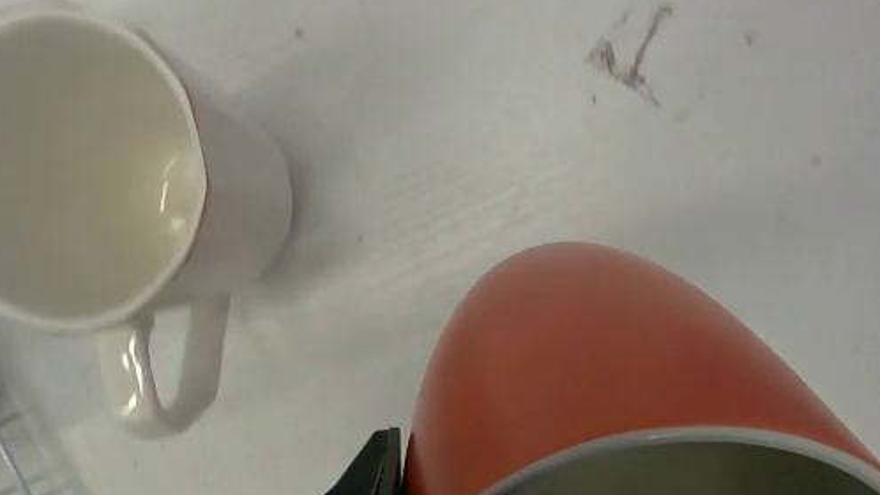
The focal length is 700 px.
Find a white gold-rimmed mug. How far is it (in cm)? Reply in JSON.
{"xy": [96, 197], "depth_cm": 21.7}
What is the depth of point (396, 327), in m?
0.291
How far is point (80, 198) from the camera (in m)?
0.214
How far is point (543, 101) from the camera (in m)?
0.274
